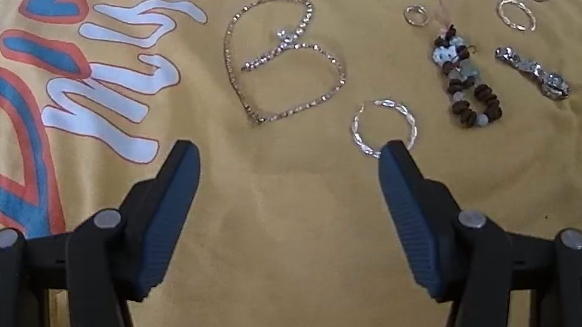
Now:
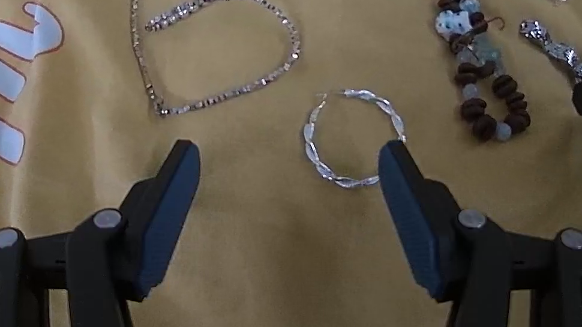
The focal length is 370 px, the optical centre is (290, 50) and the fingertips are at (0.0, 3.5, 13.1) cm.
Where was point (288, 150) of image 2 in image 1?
[342, 138]
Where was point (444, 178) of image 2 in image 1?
[442, 171]
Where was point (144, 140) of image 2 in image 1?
[248, 139]
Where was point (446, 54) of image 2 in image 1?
[440, 74]
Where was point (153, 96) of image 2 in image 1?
[251, 112]
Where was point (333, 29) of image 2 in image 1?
[365, 63]
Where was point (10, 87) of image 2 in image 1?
[134, 113]
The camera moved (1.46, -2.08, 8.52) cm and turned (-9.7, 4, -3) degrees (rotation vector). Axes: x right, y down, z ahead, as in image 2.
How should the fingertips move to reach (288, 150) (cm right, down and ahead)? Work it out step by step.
In image 1: (342, 138)
Lens distortion: small
Without the rotation = (342, 138) rotated by (9.7, -4, 3) degrees = (312, 75)
Parallax in y = 75 - 150 = -75 px
Pixels from centre = 75 - 50 = 25 px
Depth = (focal length * move down - pixels from centre * move ahead) / parallax = (370 * (-2.08) - 25 * 8.52) / (-75) = (-769.6 - 213) / (-75) = -982.6 / (-75) = 13.1 cm
Right of the camera = (x - centre x) * depth / focal length = (288 - 290) * 13.1 / 370 = -0.1 cm
Down from the camera = (y - centre y) * depth / focal length = (150 - 50) * 13.1 / 370 = 3.5 cm
Offset = (right, down, depth) - fingertips = (-0.1, 3.5, 13.1) - (0.0, 3.5, 13.1) = (-0.1, 0.0, 0.0) cm
Would closing now pinch that exact spot? yes
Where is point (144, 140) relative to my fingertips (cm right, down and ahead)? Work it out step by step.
In image 1: (248, 139)
Lens distortion: too large to triangulate
Estimated depth ≈ 13.2 cm
Right of the camera ≈ -5.7 cm
Down from the camera ≈ 3.5 cm
Offset = (right, down, depth) - fingertips = (-5.7, 3.5, 13.2) - (0.0, 3.5, 13.1) = (-5.7, 0.0, 0.1) cm
Would closing now pinch that exact spot? no
